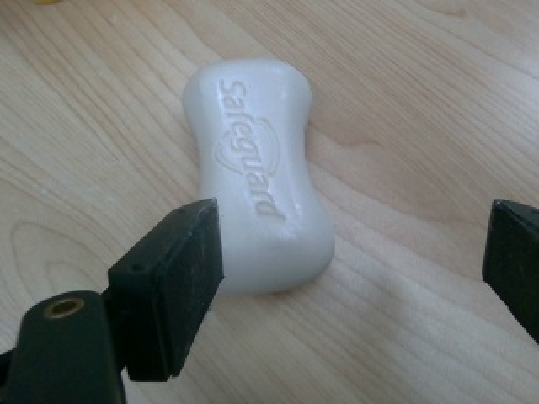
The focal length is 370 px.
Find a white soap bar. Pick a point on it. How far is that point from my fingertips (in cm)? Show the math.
Where the fingertips would meet: at (353, 223), depth ≈ 11.2 cm
White soap bar: at (246, 95), depth ≈ 13.4 cm
Forward = object depth - fingertip depth = 13.4 - 11.2 = 2.2 cm
Right of the fingertips ≈ -3.7 cm
Down from the fingertips ≈ -4.6 cm
Straight-line distance = sqrt(forward^2 + right^2 + down^2) = sqrt(2.2^2 + (-3.7)^2 + (-4.6)^2) = 6.3 cm
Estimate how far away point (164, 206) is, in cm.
14.9
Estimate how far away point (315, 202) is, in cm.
13.0
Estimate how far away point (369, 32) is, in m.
0.19
